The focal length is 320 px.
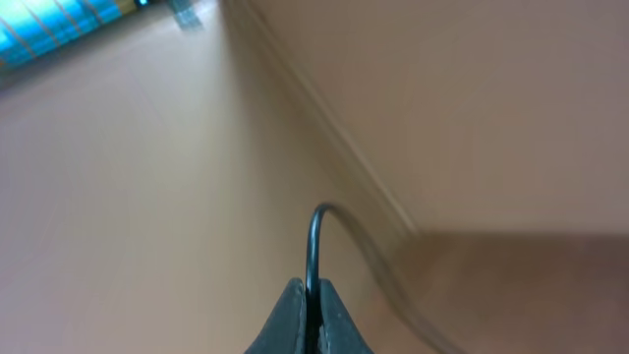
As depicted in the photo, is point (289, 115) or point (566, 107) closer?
point (566, 107)

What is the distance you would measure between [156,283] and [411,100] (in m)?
0.581

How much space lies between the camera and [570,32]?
37.5 cm

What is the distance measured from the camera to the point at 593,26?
1.175 feet

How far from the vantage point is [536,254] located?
56.4 centimetres

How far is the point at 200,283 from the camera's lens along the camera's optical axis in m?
0.621

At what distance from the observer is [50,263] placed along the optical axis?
521 millimetres

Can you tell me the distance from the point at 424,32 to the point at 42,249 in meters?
0.706

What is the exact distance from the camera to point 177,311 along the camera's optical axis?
1.955 ft

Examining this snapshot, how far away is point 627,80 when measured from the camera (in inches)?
14.56

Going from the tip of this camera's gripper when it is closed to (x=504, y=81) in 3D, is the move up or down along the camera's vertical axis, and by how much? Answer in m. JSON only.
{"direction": "up", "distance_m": 0.173}

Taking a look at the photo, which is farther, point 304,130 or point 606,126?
point 304,130

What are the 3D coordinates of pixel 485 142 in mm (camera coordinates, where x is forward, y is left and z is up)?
(543, -297, 58)

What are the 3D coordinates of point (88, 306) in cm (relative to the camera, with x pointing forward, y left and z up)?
(53.6, 37.8, -22.1)

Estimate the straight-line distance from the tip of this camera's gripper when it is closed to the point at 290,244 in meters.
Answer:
0.636

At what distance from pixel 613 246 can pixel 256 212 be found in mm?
620

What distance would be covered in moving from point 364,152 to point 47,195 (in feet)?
2.067

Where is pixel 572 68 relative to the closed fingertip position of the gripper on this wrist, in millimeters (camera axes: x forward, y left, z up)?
(301, -328, 170)

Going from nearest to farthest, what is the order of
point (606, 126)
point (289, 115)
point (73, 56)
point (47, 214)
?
point (606, 126), point (47, 214), point (73, 56), point (289, 115)

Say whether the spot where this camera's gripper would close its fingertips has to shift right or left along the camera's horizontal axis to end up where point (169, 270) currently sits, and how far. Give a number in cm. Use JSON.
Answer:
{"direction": "left", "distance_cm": 26.8}

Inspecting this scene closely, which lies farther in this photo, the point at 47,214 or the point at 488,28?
the point at 47,214

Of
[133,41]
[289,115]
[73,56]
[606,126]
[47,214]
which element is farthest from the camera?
[289,115]

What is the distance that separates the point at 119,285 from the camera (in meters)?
0.561

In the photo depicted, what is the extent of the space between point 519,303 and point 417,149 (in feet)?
1.056

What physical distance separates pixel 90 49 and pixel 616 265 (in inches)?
37.14

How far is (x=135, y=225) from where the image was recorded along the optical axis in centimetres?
58.6

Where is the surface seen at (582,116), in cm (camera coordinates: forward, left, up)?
(42.4, -36.4, 8.0)
